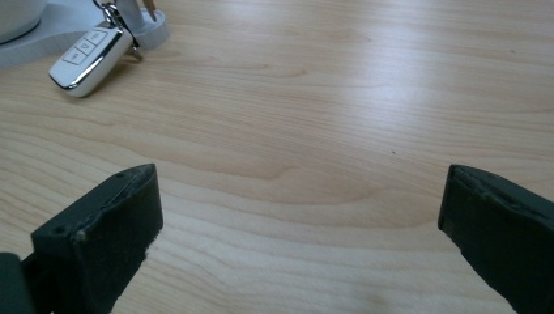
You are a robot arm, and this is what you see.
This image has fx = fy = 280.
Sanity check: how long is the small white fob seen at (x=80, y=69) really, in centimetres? That's around 6.4 centimetres.
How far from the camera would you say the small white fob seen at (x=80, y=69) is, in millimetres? Depth: 211 millimetres.
